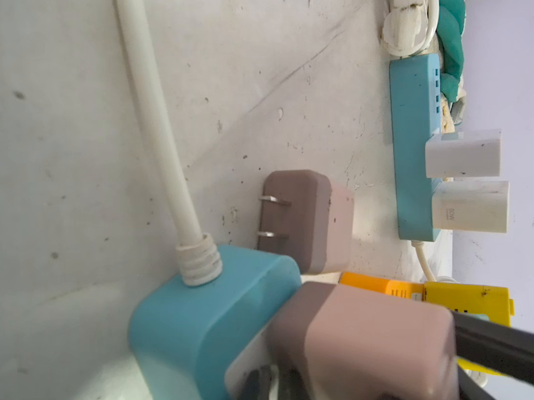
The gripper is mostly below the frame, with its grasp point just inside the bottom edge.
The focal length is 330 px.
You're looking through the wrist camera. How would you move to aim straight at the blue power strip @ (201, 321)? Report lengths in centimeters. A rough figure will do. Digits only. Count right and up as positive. (-2, 2)
